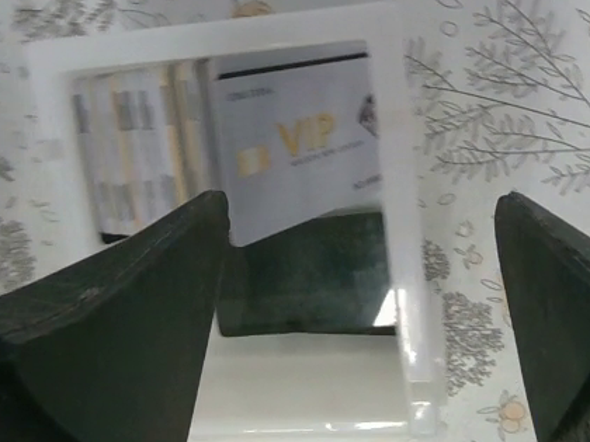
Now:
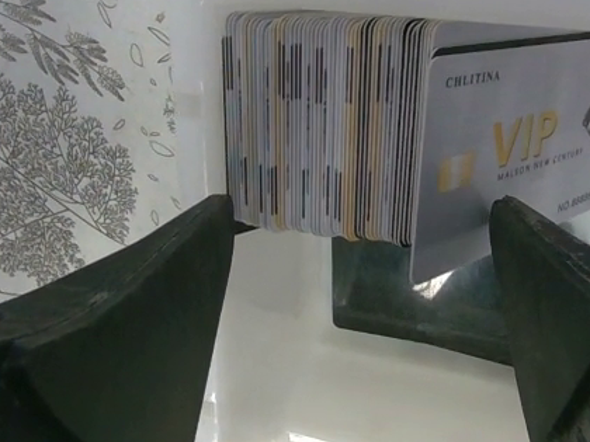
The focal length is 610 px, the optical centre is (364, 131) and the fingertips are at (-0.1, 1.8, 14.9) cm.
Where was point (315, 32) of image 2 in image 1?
[136, 80]
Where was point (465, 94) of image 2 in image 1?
[247, 105]
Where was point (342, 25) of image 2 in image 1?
[153, 71]
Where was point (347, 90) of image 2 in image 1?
[166, 116]
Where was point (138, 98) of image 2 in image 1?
[25, 176]
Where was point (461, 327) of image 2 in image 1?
[321, 311]
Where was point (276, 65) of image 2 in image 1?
[113, 108]
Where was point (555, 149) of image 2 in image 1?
[337, 141]
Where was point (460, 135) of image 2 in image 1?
[249, 134]
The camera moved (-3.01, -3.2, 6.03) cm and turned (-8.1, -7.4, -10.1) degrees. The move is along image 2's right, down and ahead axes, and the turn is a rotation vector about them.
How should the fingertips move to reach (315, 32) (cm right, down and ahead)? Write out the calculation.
Match in image 1: (136, 80)
Lens distortion: small
Without the rotation = (136, 80) rotated by (8.1, 7.4, 10.1) degrees = (237, -37)
Disparity in x = 237 − 315 = -78 px
Pixels from centre = 237 − 364 = -127 px
Depth = (focal length × move right − pixels from centre × move ahead) ÷ disparity = (610 × (-3.01) − (-127) × 6.03) ÷ (-78) = (-1836.1 − (-765.81)) ÷ (-78) = -1070.29 ÷ (-78) = 13.7 cm
Right of the camera = (x − centre x) × depth ÷ focal length = (315 − 364) × 13.7 ÷ 610 = -1.1 cm
Down from the camera = (y − centre y) × depth ÷ focal length = (32 − 131) × 13.7 ÷ 610 = -2.2 cm
From the fingertips = (right, down, depth) − fingertips = (-1.1, -2.2, 13.7) − (-0.1, 1.8, 14.9) = (-1.0, -4.0, -1.2) cm
Is that point where the fingertips would close? no
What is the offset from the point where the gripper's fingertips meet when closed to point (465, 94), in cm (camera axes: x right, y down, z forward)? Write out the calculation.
Match in image 1: (247, 105)
Lens distortion: small
Without the rotation = (247, 105) rotated by (8.1, 7.4, 10.1) degrees = (339, 6)
Disparity in x = 339 − 465 = -126 px
Pixels from centre = 339 − 364 = -25 px
Depth = (focal length × move right − pixels from centre × move ahead) ÷ disparity = (610 × (-3.01) − (-25) × 6.03) ÷ (-126) = (-1836.1 − (-150.75)) ÷ (-126) = -1685.35 ÷ (-126) = 13.4 cm
Right of the camera = (x − centre x) × depth ÷ focal length = (465 − 364) × 13.4 ÷ 610 = 2.2 cm
Down from the camera = (y − centre y) × depth ÷ focal length = (94 − 131) × 13.4 ÷ 610 = -0.8 cm
From the fingertips = (right, down, depth) − fingertips = (2.2, -0.8, 13.4) − (-0.1, 1.8, 14.9) = (2.3, -2.6, -1.5) cm
Is that point where the fingertips would close? no
